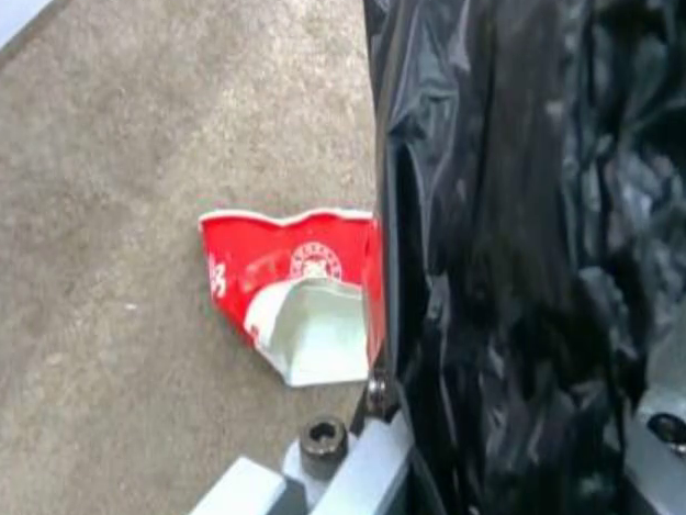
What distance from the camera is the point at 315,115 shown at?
51.8cm

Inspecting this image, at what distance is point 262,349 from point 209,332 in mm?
45

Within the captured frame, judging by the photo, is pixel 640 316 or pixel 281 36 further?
pixel 281 36

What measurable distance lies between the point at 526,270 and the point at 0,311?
0.403 meters

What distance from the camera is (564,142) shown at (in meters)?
0.063

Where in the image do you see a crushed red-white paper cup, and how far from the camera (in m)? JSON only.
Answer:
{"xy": [304, 289], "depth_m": 0.378}

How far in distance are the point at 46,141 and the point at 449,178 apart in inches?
17.32

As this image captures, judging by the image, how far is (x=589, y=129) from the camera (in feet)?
0.207

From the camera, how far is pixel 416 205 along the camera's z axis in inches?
3.09

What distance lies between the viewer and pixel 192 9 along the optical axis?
1.746 ft

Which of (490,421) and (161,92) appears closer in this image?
(490,421)

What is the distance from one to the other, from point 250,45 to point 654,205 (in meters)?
0.507

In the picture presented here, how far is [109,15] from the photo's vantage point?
50.0cm

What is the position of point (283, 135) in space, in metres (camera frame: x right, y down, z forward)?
(-0.052, -0.083, 0.501)

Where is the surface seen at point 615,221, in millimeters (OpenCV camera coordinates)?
(34, -3, 64)

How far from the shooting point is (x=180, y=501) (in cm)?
36.3

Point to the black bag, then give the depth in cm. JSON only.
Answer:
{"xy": [539, 209], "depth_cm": 6.6}

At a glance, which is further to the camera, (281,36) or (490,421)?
(281,36)

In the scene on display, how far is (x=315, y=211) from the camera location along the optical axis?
455 millimetres
